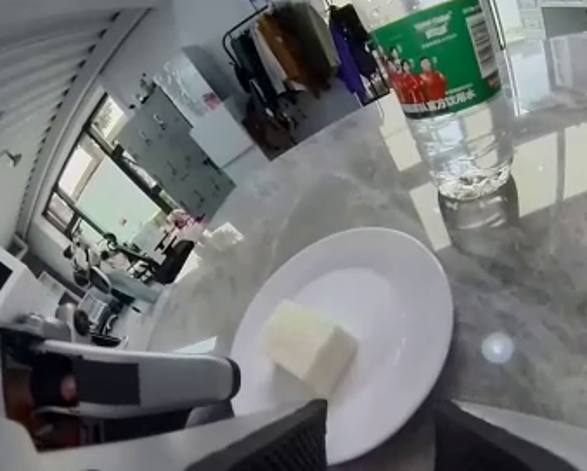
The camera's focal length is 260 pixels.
The depth of the spot at (528, 234) is 0.10 metres.
A straight line from the spot at (506, 51) to the spot at (305, 103) would be 2.60 metres long.
The actual distance between the plate near (376, 324) and the spot at (492, 70) is close to 0.15 metres.
From where the picture was taken, the plate near (376, 324) is about 0.13 metres away.
The distance separating the spot at (267, 122) and the spot at (432, 444) is roughly 2.95 metres.
Relative to the camera, the spot at (432, 444) sits at a depth of 0.07 metres.
